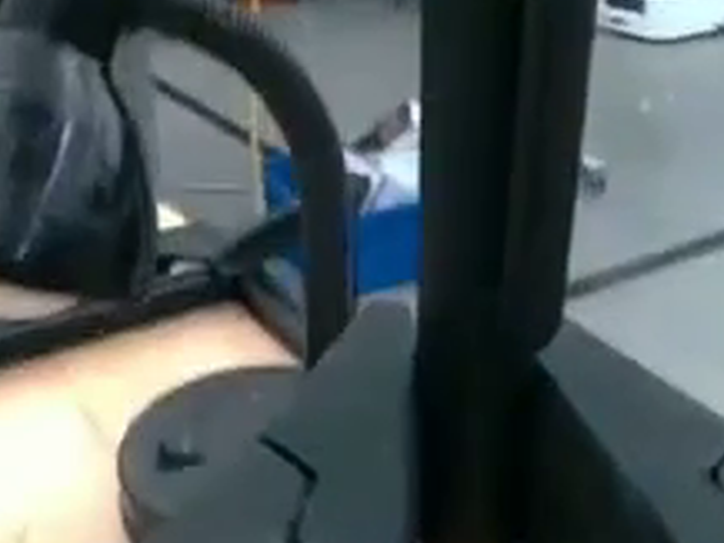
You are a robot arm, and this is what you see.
how far away is the surface at (618, 338) from the camera in this shot
A) 89.2 inches B) 165.2 inches
A
Distance of the surface at (405, 84) from the lens?
A) 142.8 inches B) 204.3 inches
A
Is the surface at (225, 414) more distant from the camera than 10 inches?
A) No B) Yes
B
What's the depth of the surface at (338, 221) in this frame?
A) 17.5 inches B) 31.2 inches
A
Need to know if the surface at (45, 228) is further from the camera than the surface at (682, 81).
A) No B) Yes
A
what is distance of the surface at (515, 138) to the camera
A) 2.0 inches B) 3.2 inches
B
How far is the surface at (682, 81) from the surface at (618, 338)?
A) 71.6 inches B) 27.7 inches C) 44.6 inches
A
